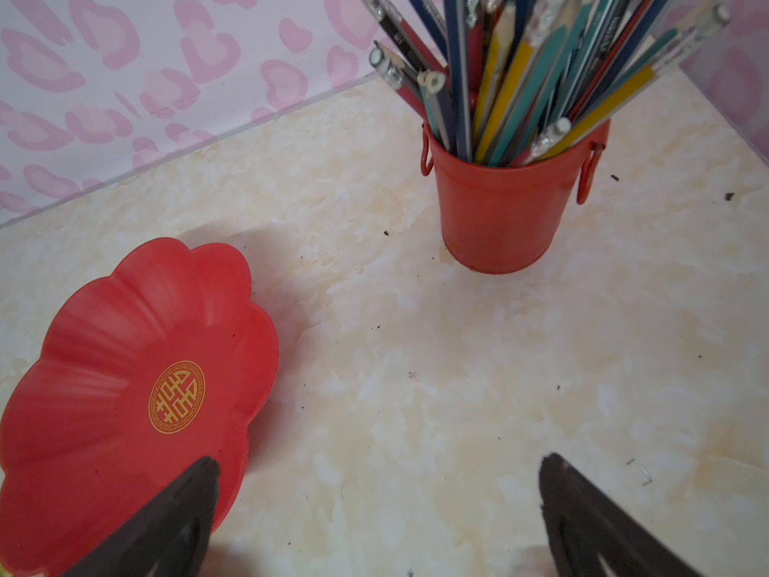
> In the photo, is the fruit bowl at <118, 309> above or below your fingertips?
above
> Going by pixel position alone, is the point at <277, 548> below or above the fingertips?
below
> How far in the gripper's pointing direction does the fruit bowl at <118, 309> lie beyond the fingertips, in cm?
20.9 cm
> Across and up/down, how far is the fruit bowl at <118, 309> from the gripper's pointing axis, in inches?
9.6 in to the left, 2.6 in down
